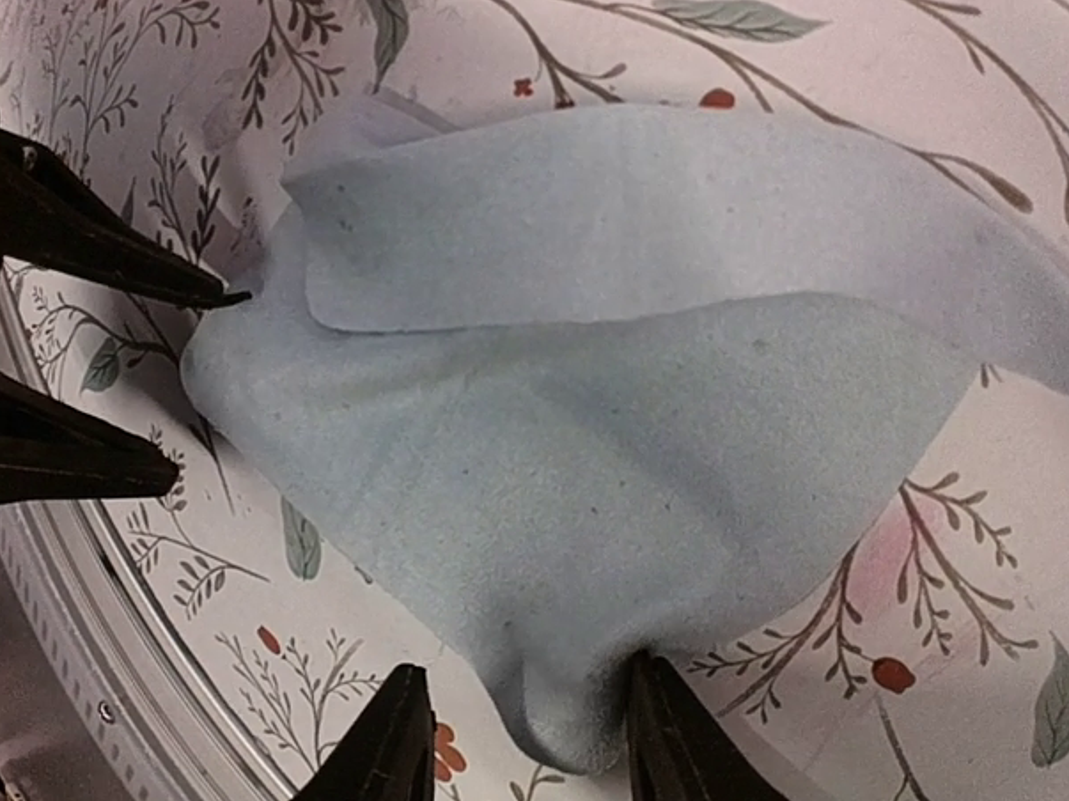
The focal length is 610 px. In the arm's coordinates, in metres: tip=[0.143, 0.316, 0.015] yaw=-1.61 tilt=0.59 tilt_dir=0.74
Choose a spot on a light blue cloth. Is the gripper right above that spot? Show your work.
Light blue cloth: pixel (596, 452)
Going straight down, the gripper lands at: (546, 670)
Error right in the image ≈ 0.008 m
Error up in the image ≈ 0.040 m
Image right, in the arm's axes = (cos(yaw), sin(yaw)) = (cos(-1.61), sin(-1.61)) = (-0.039, -0.999)
Image up, in the arm's axes = (-sin(yaw), cos(yaw)) = (0.999, -0.039)
Move = error right × image right + error up × image up = 0.008 × (-0.039, -0.999) + 0.040 × (0.999, -0.039) = (0.040, -0.010) m
Goal = tip + move = (0.143, 0.316) + (0.040, -0.010) = (0.183, 0.306) m
Distance to move = √(0.040² + (-0.010)²) = 0.041 m
Lined up (within 0.02 m)? 0.041 ≥ 0.02, so no
